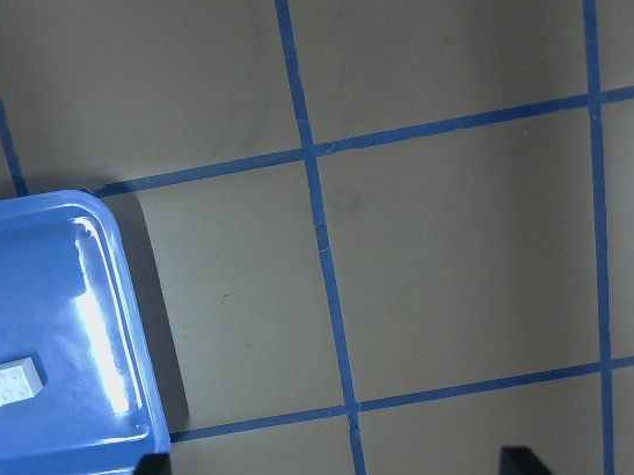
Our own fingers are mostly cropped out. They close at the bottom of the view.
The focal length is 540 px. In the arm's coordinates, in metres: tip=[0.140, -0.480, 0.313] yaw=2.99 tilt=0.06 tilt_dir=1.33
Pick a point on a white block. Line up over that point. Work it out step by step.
White block: pixel (13, 382)
Where the gripper would land: (308, 269)
Gap right in the picture ≈ -0.264 m
Gap up in the picture ≈ -0.092 m
Picture right, in the arm's axes = (cos(yaw), sin(yaw)) = (cos(2.99), sin(2.99)) = (-0.989, 0.151)
Picture up, in the arm's axes = (-sin(yaw), cos(yaw)) = (-0.151, -0.989)
Move = gap right × picture right + gap up × picture up = -0.264 × (-0.989, 0.151) + (-0.092) × (-0.151, -0.989) = (0.275, 0.051) m
Target = tip + move = (0.140, -0.480) + (0.275, 0.051) = (0.415, -0.429) m
Length of the move = √(0.275² + 0.051²) = 0.280 m
Lined up before the move (within 0.02 m)? 0.280 ≥ 0.02, so no
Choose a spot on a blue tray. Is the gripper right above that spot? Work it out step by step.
Blue tray: pixel (26, 278)
Where the gripper would land: (308, 269)
Gap right in the picture ≈ -0.249 m
Gap up in the picture ≈ -0.001 m
Picture right, in the arm's axes = (cos(yaw), sin(yaw)) = (cos(2.99), sin(2.99)) = (-0.989, 0.151)
Picture up, in the arm's axes = (-sin(yaw), cos(yaw)) = (-0.151, -0.989)
Move = gap right × picture right + gap up × picture up = -0.249 × (-0.989, 0.151) + (-0.001) × (-0.151, -0.989) = (0.246, -0.037) m
Target = tip + move = (0.140, -0.480) + (0.246, -0.037) = (0.386, -0.517) m
Length of the move = √(0.246² + (-0.037)²) = 0.249 m
Lined up (within 0.02 m)? 0.249 ≥ 0.02, so no
